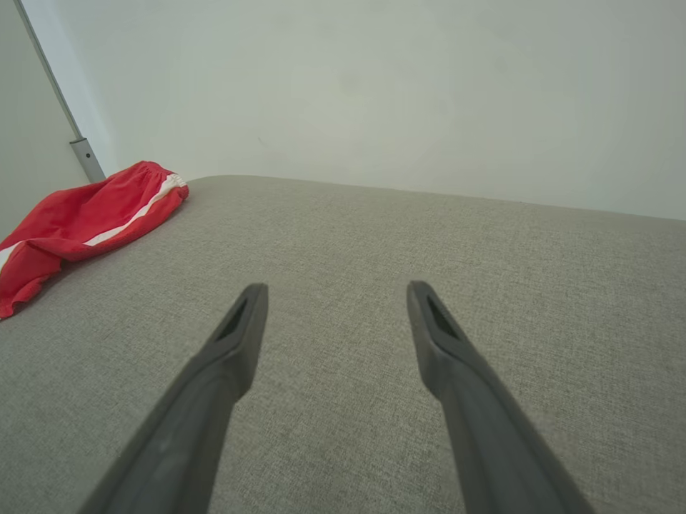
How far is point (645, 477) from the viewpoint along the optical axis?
138 mm

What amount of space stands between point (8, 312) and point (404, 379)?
13.91 inches

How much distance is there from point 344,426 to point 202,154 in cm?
78.7

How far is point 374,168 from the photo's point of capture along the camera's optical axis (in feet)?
2.02

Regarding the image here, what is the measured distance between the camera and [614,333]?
19.9 centimetres

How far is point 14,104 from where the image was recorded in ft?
2.62

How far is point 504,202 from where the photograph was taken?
0.38 m

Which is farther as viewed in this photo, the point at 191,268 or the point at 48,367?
the point at 191,268

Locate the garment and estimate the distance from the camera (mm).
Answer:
[73, 229], 399 mm

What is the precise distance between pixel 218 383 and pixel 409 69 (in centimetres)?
53.7

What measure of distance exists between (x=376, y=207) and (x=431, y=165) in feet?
0.74

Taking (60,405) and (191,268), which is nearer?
(60,405)

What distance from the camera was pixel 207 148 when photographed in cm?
79.9

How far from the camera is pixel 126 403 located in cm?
21.3

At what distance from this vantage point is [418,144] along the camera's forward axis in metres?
0.55

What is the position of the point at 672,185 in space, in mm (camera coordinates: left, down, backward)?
(-408, -89, -414)

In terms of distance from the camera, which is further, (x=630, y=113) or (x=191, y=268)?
(x=630, y=113)

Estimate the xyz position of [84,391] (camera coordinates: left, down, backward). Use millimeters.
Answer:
(168, 88, -226)
